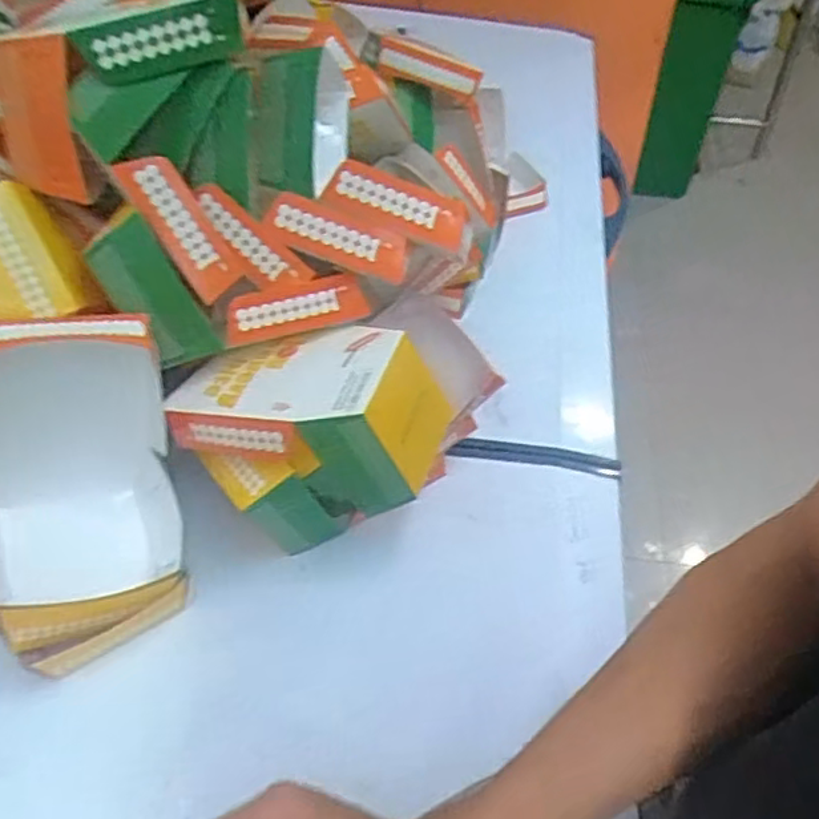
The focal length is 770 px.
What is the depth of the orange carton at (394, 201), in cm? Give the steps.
Edges: (329, 181), (467, 241)
Real span ≈ 10.8 cm
Apparent span = √((467 − 329)² + (241 − 181)²) = 150 px
Depth = focal length × real span / apparent span = 770 × 10.8 / 150 = 55.4 cm
